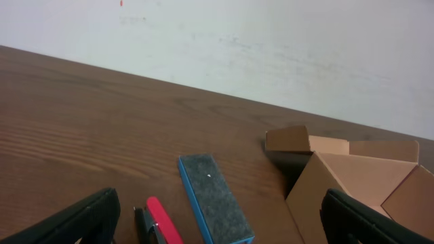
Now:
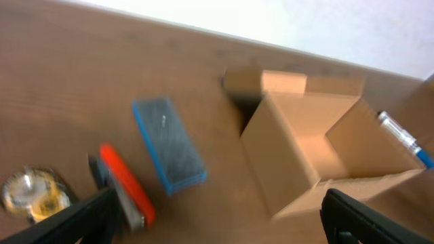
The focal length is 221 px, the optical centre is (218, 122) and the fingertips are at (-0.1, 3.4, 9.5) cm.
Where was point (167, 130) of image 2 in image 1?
[212, 186]
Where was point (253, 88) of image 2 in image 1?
[300, 147]
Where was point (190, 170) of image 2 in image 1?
[236, 232]
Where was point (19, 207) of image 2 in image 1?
out of view
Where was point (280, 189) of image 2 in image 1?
out of view
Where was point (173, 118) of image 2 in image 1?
[218, 174]
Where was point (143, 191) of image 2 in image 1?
out of view
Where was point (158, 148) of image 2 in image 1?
[203, 205]
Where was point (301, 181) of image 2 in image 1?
out of view
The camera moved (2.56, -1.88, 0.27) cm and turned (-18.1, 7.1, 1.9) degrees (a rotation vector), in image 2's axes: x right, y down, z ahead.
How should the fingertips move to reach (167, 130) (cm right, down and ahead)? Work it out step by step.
In image 1: (212, 186)
Lens distortion: small
Corrected for the turn = (212, 186) rotated by (18.1, -7.1, -1.9) degrees = (186, 115)
Parallax in x = 186 − 167 = 19 px
Pixels from centre = 186 − 218 = -32 px
Depth = (focal length × move right − pixels from centre × move ahead) / parallax = (221 × 2.56 − (-32) × 0.27) / 19 = (565.76 − (-8.64)) / 19 = 574.4 / 19 = 30.2 cm
Right of the camera = (x − centre x) × depth / focal length = (167 − 218) × 30.2 / 221 = -7.0 cm
Down from the camera = (y − centre y) × depth / focal length = (130 − 122) × 30.2 / 221 = 1.1 cm
Offset = (right, down, depth) − fingertips = (-7.0, 1.1, 30.2) − (-0.1, 3.4, 9.5) = (-6.9, -2.3, 20.7) cm
Between the fingers? no
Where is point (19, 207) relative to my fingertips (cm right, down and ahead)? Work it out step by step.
In image 1: out of view, so can't triangulate
Depth by eye ≈ 21.4 cm
Right of the camera ≈ -19.6 cm
Down from the camera ≈ 8.4 cm
Offset = (right, down, depth) − fingertips = (-19.6, 8.4, 21.4) − (-0.1, 3.4, 9.5) = (-19.5, 5.0, 11.9) cm
Between the fingers? no
